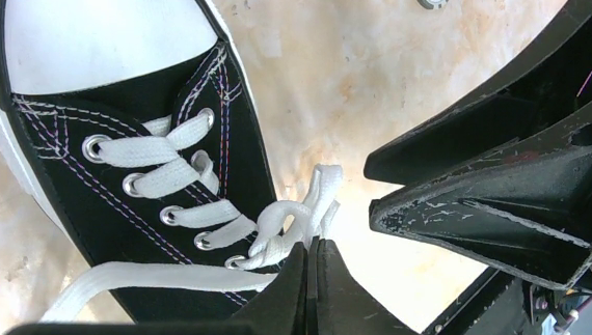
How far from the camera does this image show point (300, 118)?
0.238m

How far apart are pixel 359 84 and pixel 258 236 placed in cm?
12.7

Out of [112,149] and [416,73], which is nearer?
[112,149]

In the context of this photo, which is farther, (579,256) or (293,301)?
(579,256)

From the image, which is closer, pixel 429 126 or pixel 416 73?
pixel 429 126

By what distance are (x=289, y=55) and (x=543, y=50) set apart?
4.51 inches

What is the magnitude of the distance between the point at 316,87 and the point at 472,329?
28.0 cm

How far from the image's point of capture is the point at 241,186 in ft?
0.632

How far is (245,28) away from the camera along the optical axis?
0.211 m

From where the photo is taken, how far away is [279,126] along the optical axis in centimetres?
23.1

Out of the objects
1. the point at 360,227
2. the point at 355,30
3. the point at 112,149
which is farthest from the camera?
the point at 360,227

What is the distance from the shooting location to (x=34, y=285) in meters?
0.174

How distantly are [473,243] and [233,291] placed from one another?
3.81 inches

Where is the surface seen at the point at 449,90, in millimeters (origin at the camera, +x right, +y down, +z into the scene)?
(107, -54, 312)

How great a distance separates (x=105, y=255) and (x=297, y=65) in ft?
0.424

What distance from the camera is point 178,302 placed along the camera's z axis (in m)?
0.169

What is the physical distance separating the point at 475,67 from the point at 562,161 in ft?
0.677

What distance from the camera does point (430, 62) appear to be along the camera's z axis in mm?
295

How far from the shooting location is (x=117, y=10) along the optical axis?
14.0 centimetres

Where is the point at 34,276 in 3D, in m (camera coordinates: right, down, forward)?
(-0.100, 0.042, 0.173)

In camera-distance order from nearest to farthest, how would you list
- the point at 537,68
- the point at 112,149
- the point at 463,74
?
the point at 112,149, the point at 537,68, the point at 463,74

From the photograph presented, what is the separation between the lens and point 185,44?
157 millimetres

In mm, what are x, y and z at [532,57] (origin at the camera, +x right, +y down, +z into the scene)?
(92, -43, 173)
